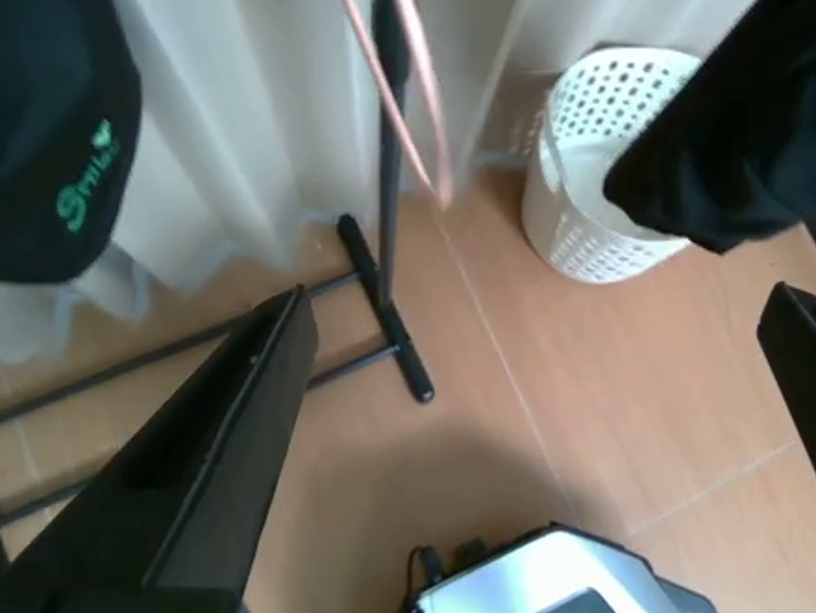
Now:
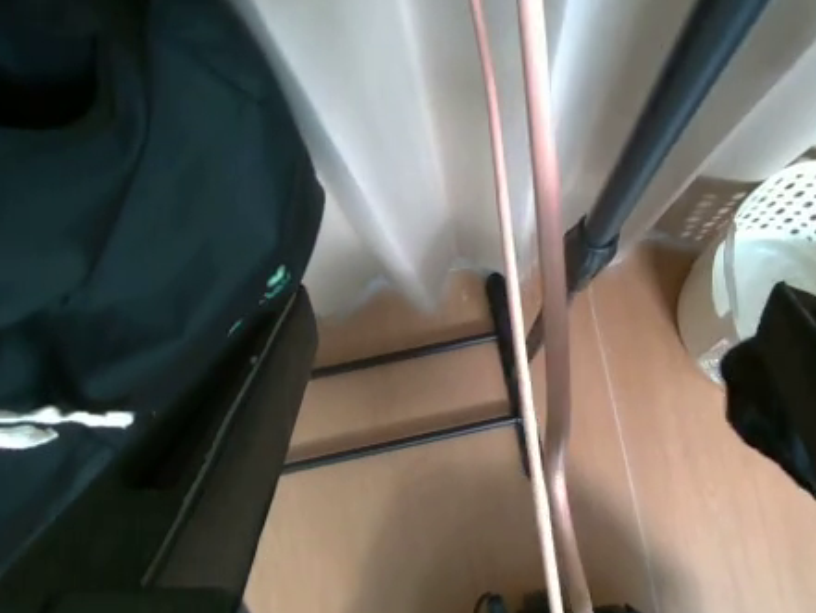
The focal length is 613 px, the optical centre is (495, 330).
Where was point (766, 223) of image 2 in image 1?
[582, 126]
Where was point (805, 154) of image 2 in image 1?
[596, 47]
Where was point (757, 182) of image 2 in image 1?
[558, 74]
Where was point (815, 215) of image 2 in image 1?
[619, 110]
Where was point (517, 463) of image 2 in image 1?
[406, 392]
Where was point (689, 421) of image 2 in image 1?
[554, 318]
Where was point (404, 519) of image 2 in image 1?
[303, 471]
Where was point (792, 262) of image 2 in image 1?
[613, 161]
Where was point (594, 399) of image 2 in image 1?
[465, 316]
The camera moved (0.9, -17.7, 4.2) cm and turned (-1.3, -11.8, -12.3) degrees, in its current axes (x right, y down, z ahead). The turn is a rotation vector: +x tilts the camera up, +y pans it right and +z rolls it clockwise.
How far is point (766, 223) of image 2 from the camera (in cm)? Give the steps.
Same point in image 1: (582, 126)
Lens distortion: small
With the camera's turn undone = (582, 126) rotated by (1.3, 11.8, 12.3) degrees = (764, 137)
Disparity in y = 137 - 223 = -86 px
Pixels from centre = 137 - 330 = -193 px
Depth = (focal length * move down - pixels from centre * move ahead) / disparity = (613 * (-17.7) - (-193) * 4.2) / (-86) = (-10850.1 - (-810.6)) / (-86) = -10039.5 / (-86) = 116.7 cm
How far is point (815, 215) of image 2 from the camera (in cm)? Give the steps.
Same point in image 1: (619, 110)
Lens distortion: small
With the camera's turn undone = (619, 110) rotated by (1.3, 11.8, 12.3) degrees = (810, 125)
Disparity in y = 125 - 215 = -90 px
Pixels from centre = 125 - 330 = -205 px
Depth = (focal length * move down - pixels from centre * move ahead) / disparity = (613 * (-17.7) - (-205) * 4.2) / (-90) = (-10850.1 - (-861)) / (-90) = -9989.1 / (-90) = 111.0 cm
